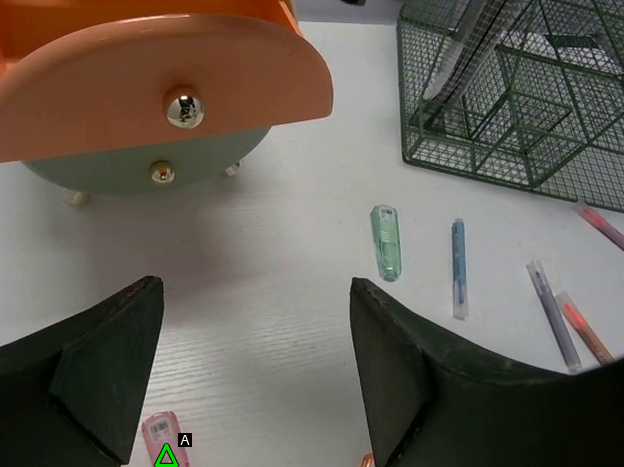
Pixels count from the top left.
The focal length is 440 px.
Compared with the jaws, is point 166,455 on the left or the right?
Left.

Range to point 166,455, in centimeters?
32.3 centimetres.

